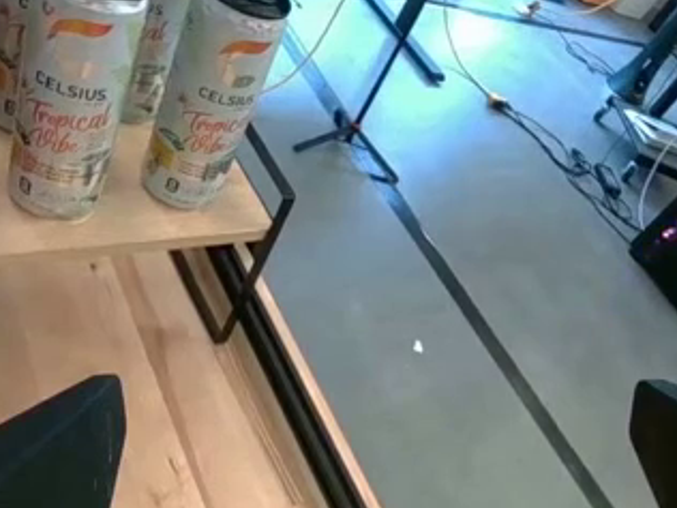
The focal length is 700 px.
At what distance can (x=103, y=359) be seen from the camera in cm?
55.0

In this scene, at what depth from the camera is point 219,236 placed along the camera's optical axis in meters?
0.493

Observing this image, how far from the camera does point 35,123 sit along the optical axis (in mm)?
383

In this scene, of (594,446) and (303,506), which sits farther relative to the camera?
(594,446)

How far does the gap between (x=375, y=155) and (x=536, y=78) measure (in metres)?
1.651

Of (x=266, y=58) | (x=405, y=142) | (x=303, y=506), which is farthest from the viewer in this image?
(x=405, y=142)

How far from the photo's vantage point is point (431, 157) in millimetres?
2797

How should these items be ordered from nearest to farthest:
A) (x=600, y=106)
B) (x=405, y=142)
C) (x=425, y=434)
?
(x=425, y=434), (x=405, y=142), (x=600, y=106)

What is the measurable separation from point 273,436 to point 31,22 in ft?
1.171

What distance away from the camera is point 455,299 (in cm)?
223.0

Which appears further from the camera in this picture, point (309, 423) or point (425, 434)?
point (425, 434)

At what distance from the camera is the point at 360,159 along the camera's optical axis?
8.424 ft

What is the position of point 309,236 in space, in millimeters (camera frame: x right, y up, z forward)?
(-89, 51, 2145)

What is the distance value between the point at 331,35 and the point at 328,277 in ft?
5.046

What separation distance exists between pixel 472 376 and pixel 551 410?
0.268m

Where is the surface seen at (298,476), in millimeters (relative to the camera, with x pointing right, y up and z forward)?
(-32, -179, 550)

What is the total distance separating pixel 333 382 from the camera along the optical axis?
1.781 m

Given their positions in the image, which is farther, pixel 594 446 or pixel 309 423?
pixel 594 446

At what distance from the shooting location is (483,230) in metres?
2.576

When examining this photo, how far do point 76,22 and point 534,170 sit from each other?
9.610 ft

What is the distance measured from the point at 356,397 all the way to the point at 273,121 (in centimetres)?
114.6

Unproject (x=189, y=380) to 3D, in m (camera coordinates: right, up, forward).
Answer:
(-0.124, -0.105, 0.571)

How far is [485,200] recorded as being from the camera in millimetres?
2724
